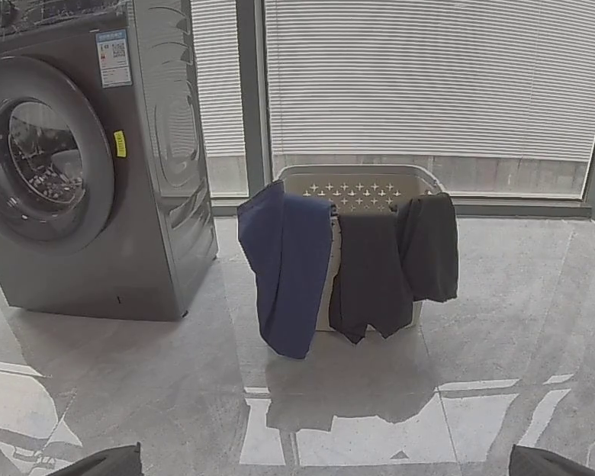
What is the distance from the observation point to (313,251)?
2.612ft

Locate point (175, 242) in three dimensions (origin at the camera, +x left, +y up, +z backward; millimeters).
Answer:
(301, -9, -959)

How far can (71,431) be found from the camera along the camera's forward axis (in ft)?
2.292

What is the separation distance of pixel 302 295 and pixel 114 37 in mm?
643

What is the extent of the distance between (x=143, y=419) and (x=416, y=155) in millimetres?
1350

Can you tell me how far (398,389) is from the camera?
784 mm

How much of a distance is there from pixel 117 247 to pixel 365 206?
2.097 ft

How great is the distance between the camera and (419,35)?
1357 mm

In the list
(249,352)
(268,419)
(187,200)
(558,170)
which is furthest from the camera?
(558,170)

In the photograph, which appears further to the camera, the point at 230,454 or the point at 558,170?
the point at 558,170

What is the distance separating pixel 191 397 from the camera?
0.791 m

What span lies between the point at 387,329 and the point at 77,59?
864 millimetres

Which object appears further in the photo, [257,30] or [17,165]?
[257,30]

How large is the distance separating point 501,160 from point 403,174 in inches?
31.89

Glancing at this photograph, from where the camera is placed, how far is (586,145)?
4.847 feet

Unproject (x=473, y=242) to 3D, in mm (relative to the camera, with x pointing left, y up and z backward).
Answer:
(-636, -13, -1363)

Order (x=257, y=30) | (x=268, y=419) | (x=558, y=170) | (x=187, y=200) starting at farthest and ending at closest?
1. (x=558, y=170)
2. (x=257, y=30)
3. (x=187, y=200)
4. (x=268, y=419)

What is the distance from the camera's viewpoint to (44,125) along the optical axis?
2.657 ft

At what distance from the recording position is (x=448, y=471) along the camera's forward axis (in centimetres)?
60.0

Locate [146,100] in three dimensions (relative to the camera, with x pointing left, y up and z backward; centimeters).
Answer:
(31.6, 28.7, -78.1)

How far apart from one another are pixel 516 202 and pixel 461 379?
107.2 cm

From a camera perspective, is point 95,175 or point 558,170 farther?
point 558,170

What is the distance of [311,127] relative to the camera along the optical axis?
1.544 meters
